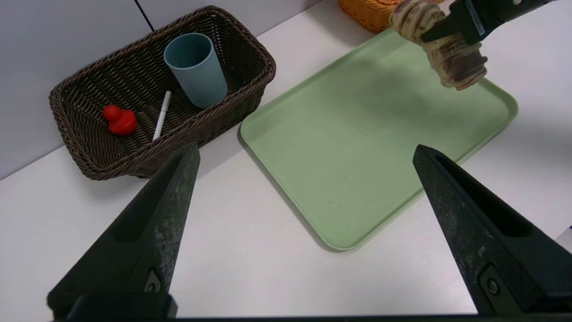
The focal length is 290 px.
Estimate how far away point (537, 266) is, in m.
0.066
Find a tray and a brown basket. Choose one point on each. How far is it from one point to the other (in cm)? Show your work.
Tray: at (357, 147), depth ≈ 44.7 cm
Brown basket: at (246, 95), depth ≈ 39.9 cm
Difference across the image ≈ 18.0 cm
Depth difference = 44.7 − 39.9 = 4.8 cm
Total distance = √(difference across the image² + depth difference²) = √(18.0² + 4.8²) = 18.6 cm
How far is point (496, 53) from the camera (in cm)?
50.4
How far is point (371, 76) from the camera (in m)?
0.508
